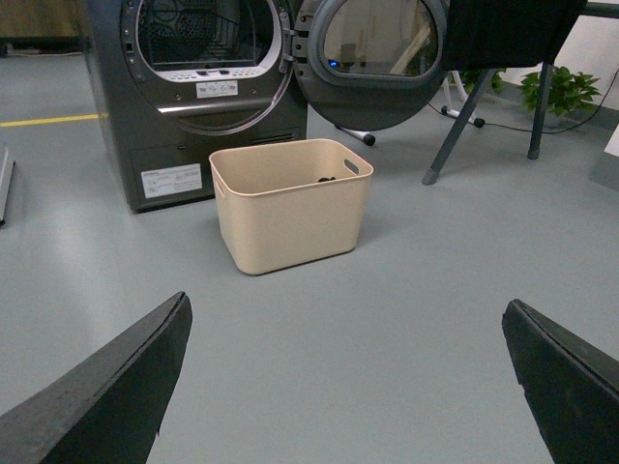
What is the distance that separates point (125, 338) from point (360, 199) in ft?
3.07

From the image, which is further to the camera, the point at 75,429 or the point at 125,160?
the point at 125,160

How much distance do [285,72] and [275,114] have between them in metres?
0.13

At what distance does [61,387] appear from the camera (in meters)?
0.07

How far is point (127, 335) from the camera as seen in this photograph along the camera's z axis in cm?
8.0

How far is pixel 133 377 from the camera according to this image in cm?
7.4

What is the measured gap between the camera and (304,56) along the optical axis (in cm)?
109.8

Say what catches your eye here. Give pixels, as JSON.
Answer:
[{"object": "hamper", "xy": [291, 203]}]

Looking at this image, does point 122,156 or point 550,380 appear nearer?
point 550,380

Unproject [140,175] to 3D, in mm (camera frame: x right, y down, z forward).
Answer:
(-494, -182, 1125)

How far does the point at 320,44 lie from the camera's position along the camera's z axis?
108.5cm

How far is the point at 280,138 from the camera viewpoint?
50.11 inches

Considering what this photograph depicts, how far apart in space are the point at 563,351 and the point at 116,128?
1159 millimetres

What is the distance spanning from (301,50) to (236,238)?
1.903ft

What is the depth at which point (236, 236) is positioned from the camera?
924 mm

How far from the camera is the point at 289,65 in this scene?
3.814 feet

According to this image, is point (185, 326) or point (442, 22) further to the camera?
point (442, 22)

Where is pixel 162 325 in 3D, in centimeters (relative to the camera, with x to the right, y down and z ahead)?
(-3.2, 1.9, 8.4)
